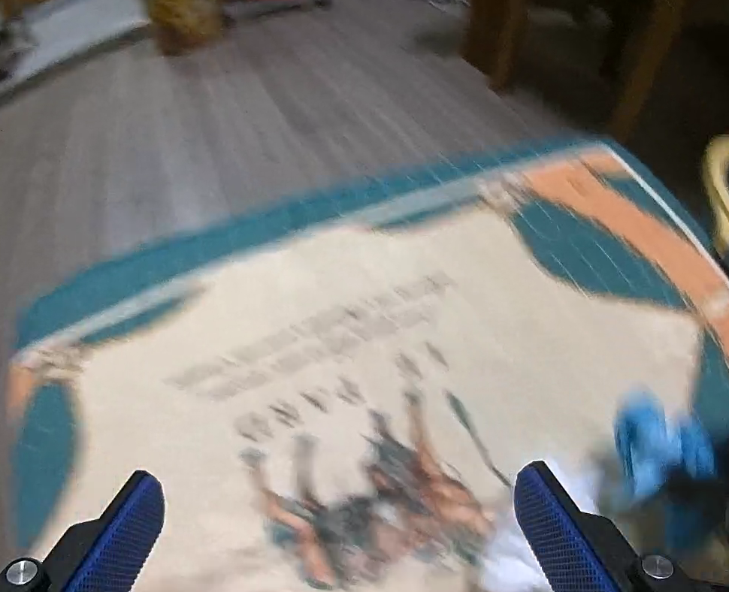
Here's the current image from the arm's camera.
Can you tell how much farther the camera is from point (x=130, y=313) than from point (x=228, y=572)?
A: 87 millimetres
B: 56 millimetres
A
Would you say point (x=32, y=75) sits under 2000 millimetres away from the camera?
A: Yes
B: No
A
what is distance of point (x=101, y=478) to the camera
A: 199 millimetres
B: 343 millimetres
A
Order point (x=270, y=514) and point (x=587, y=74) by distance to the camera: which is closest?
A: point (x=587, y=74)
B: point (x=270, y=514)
B
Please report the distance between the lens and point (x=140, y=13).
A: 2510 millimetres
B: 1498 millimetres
B
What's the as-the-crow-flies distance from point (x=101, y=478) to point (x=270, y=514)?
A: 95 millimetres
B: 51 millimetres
A
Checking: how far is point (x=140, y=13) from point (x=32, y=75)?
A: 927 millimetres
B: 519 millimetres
B
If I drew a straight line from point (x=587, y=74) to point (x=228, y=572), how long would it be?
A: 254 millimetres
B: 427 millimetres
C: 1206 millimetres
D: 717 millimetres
C
